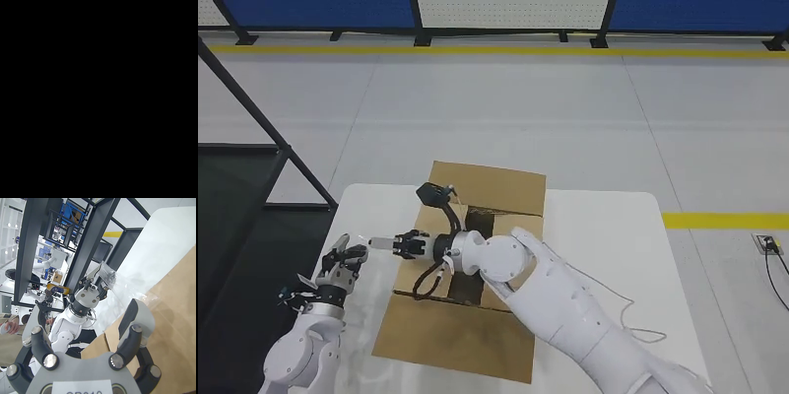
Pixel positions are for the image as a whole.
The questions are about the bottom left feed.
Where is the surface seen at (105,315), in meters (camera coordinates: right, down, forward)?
(0.038, 0.097, 0.461)

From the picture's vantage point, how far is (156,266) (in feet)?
1.018

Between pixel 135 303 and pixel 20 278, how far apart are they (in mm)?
583

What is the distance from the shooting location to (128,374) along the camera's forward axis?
0.056 m

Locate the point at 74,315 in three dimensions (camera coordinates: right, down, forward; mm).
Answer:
(-78, 66, 292)

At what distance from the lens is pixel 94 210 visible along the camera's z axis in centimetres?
61.8

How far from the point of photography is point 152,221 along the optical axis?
0.345 m

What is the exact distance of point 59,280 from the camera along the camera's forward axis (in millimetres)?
1562

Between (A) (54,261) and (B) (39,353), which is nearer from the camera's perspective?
(B) (39,353)

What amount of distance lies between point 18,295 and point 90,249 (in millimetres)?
510

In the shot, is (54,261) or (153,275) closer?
(153,275)

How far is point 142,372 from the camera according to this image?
7.0 centimetres

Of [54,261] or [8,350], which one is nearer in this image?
[8,350]

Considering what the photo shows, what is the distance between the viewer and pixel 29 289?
1230mm

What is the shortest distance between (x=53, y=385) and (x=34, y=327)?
48 millimetres

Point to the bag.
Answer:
(108, 272)

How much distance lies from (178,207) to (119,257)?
0.573 meters

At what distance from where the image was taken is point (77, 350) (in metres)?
0.845
